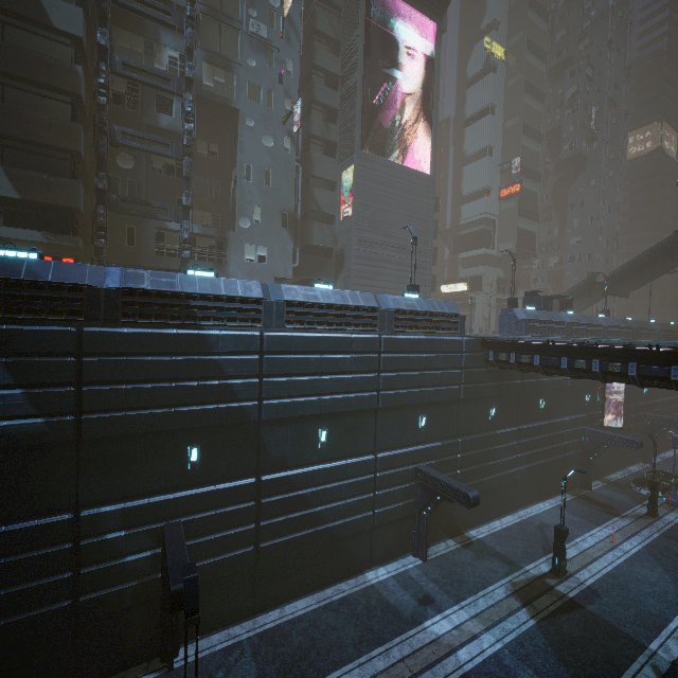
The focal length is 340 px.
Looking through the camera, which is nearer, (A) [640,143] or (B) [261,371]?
(B) [261,371]

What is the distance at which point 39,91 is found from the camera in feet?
57.5

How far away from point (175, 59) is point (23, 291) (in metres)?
21.6

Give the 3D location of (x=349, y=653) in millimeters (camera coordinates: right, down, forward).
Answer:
(379, 11828, 12766)

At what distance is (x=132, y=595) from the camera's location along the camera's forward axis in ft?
38.8

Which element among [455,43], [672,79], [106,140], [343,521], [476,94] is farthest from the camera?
[672,79]

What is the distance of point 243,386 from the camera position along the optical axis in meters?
13.4

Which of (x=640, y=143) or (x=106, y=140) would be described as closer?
(x=106, y=140)

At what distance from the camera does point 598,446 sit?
1038 inches

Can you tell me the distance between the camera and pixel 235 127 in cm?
2623

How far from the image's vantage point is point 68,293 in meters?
11.0

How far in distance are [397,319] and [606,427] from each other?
2304 cm

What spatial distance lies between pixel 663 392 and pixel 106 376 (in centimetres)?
4945

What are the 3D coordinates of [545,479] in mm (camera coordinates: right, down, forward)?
(15328, 10442, 25219)

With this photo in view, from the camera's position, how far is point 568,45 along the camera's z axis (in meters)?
58.1

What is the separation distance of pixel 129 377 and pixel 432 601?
15993 millimetres

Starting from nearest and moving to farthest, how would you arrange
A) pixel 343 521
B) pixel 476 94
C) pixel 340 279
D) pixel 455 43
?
pixel 343 521 < pixel 340 279 < pixel 476 94 < pixel 455 43

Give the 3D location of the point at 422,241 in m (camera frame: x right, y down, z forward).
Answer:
(8.00, -9.43, 32.62)

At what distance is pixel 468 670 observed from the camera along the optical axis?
1228cm

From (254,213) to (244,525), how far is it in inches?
839

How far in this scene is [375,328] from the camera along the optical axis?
674 inches

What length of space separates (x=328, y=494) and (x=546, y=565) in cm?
1272

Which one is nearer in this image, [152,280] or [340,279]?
[152,280]
